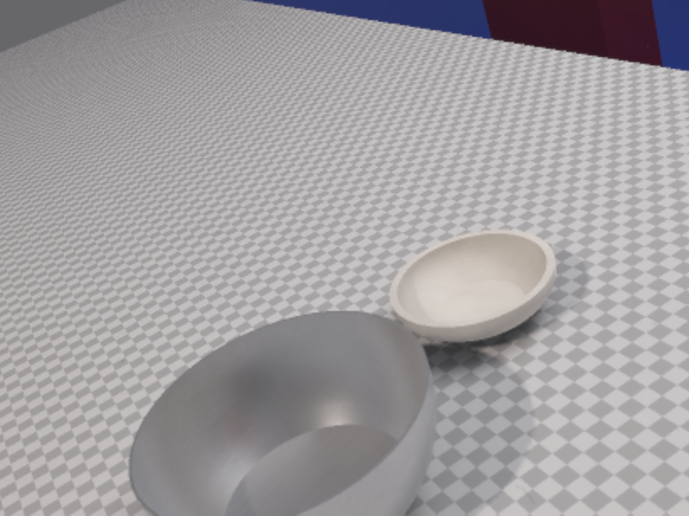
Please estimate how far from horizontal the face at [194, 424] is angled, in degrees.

73 deg

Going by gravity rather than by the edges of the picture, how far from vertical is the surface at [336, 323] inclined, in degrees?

4 deg

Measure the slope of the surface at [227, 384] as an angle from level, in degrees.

78 deg

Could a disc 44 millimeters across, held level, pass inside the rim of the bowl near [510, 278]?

yes

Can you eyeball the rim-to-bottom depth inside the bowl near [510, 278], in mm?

19 millimeters

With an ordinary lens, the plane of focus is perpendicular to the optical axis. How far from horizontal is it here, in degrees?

62 deg

